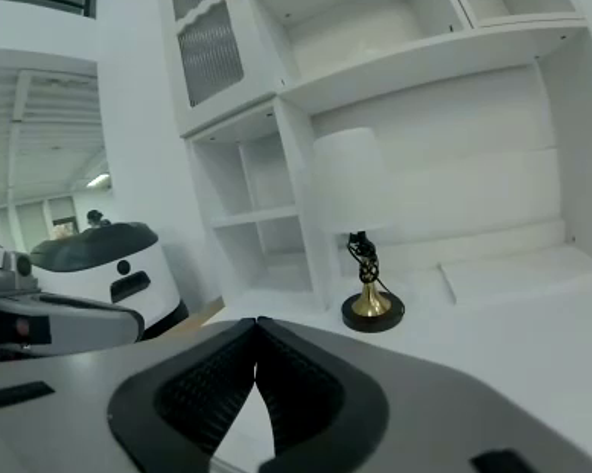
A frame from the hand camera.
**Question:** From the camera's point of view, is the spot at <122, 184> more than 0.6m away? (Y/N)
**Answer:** Y.

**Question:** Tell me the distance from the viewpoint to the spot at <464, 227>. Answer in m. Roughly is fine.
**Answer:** 0.58m.

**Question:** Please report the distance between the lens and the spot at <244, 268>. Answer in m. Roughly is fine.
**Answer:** 0.72m.

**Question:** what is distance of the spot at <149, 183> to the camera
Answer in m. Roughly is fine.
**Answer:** 1.05m.

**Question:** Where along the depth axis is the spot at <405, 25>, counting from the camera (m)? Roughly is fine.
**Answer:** 0.45m.

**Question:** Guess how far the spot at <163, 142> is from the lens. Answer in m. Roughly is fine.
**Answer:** 0.94m.

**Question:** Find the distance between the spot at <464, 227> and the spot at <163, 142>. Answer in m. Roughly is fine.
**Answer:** 1.24m.

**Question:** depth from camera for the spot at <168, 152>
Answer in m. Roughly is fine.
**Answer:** 0.94m.

